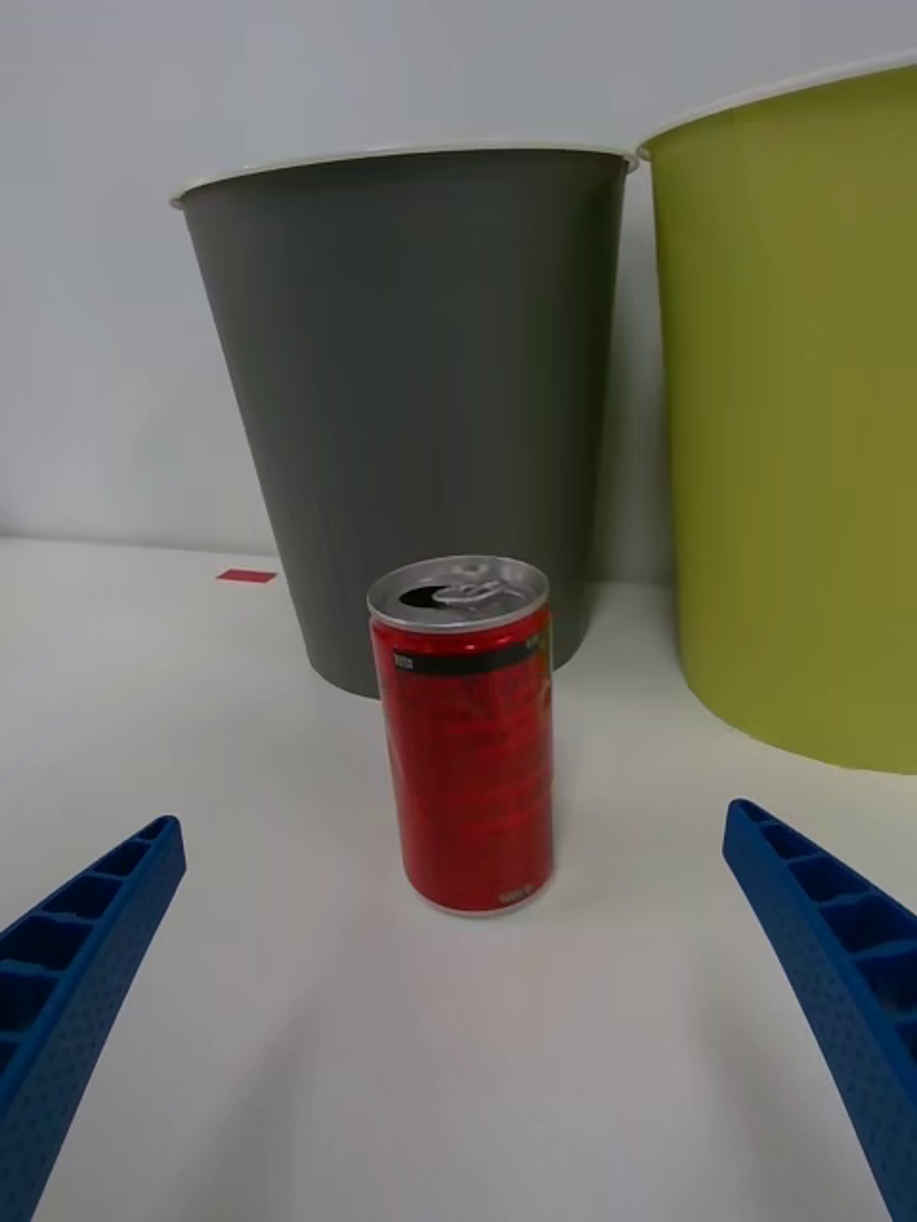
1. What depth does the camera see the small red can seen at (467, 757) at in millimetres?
209mm
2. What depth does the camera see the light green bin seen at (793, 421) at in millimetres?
250mm
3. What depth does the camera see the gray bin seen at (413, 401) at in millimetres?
292mm
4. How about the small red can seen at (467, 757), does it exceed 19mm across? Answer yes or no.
yes
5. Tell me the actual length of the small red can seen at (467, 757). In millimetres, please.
113mm
